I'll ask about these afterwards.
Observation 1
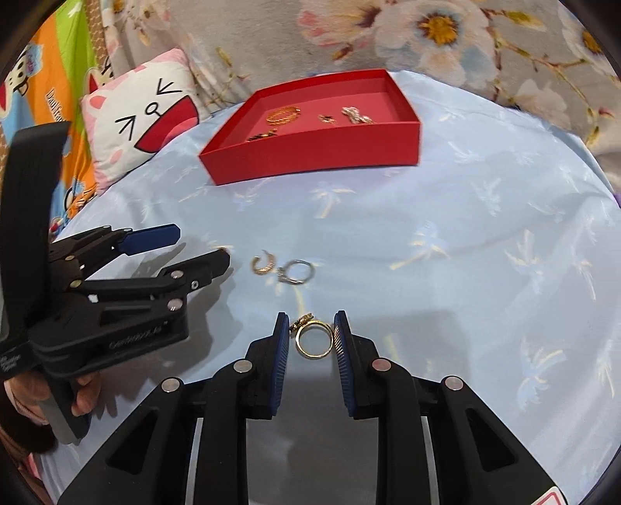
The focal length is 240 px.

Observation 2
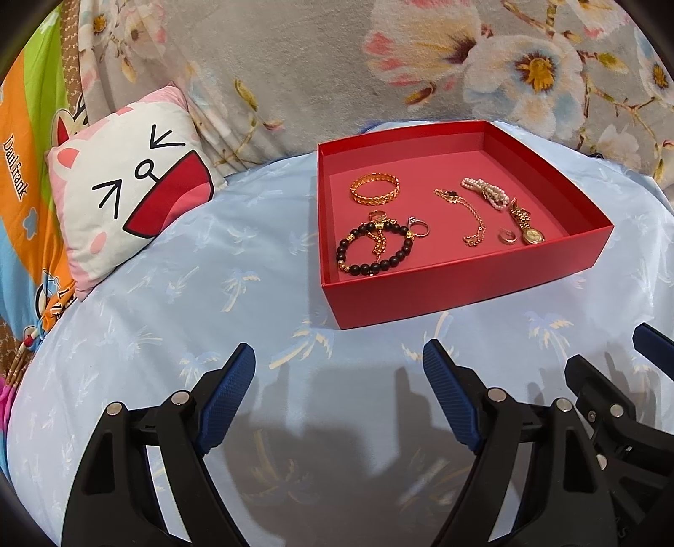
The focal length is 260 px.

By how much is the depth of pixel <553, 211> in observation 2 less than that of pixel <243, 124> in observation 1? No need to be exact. 5 inches
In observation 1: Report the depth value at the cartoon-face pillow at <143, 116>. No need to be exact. 16 inches
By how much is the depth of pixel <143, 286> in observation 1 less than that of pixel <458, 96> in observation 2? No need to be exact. 8 inches
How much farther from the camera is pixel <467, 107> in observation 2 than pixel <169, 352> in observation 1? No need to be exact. 7 inches
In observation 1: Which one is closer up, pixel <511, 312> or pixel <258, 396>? Pixel <258, 396>
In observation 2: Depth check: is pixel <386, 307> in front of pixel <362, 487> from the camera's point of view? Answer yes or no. No
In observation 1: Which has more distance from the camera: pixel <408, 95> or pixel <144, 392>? Pixel <408, 95>
